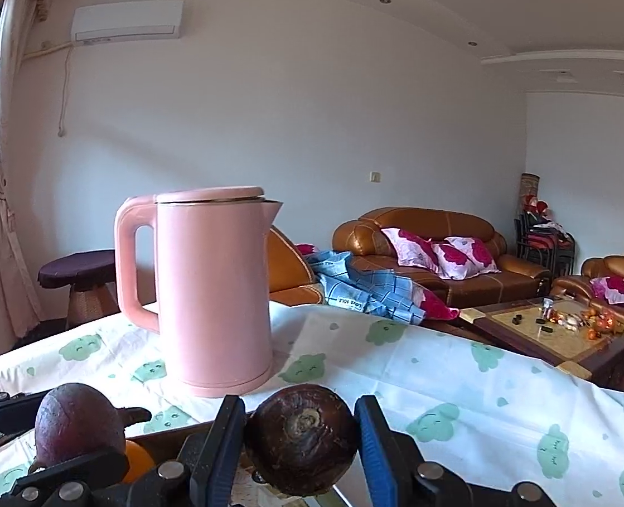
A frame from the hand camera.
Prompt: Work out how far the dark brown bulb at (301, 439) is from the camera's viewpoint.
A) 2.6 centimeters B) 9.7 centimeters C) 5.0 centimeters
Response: B)

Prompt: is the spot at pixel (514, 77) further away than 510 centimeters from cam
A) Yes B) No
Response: B)

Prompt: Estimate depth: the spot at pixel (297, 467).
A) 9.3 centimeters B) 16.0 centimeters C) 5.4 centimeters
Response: A)

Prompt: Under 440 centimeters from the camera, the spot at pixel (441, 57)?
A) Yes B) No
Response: A)

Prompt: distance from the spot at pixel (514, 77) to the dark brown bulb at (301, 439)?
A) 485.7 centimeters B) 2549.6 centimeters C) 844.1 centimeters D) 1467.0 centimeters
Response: A)

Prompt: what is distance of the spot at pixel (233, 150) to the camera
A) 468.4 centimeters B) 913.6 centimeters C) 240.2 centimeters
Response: C)

